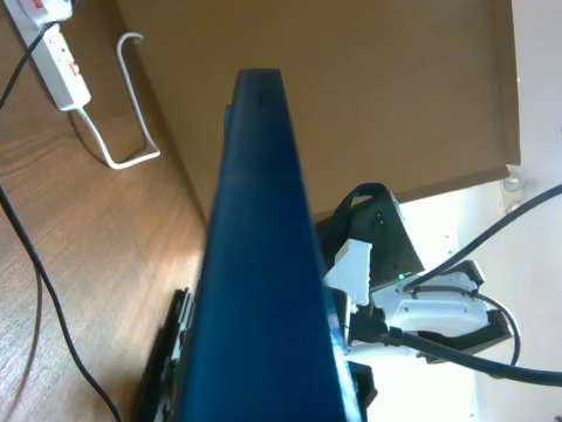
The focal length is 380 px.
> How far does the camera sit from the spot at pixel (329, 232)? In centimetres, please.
24.9 centimeters
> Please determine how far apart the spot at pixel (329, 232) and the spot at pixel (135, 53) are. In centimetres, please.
77.4 centimeters
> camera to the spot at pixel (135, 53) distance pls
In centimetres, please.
83.1 centimeters
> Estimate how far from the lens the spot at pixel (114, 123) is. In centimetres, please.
62.3 centimeters
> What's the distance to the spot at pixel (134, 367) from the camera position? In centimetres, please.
47.9 centimeters
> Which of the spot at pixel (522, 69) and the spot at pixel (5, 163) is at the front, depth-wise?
The spot at pixel (5, 163)
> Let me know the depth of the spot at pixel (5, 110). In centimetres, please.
38.0 centimeters
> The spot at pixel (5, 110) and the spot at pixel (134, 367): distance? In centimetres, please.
33.6 centimeters
